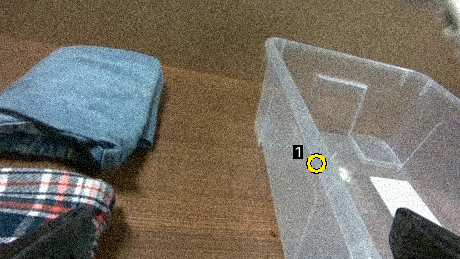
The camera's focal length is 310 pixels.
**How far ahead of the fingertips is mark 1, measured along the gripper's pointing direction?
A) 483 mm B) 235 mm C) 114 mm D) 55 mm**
C

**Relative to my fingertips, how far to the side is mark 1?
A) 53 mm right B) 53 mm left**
A

